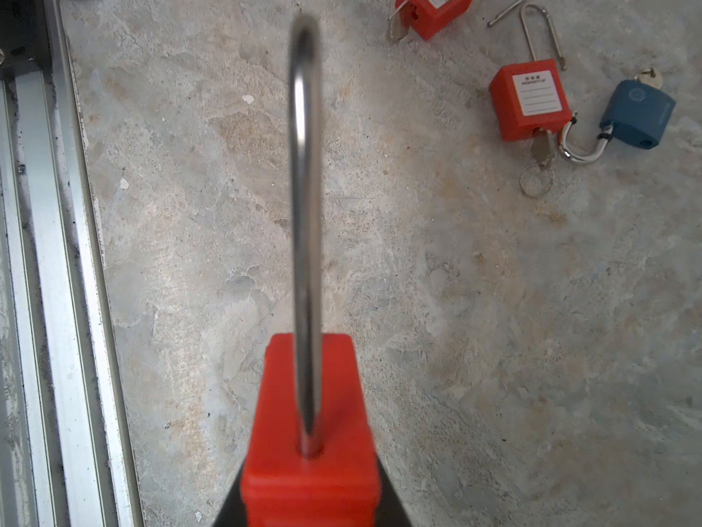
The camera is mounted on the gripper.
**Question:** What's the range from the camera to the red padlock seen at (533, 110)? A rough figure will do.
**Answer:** 0.24 m

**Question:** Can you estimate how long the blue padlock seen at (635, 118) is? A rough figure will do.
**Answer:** 0.06 m

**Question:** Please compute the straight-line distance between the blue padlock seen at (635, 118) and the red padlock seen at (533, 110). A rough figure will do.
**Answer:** 0.07 m

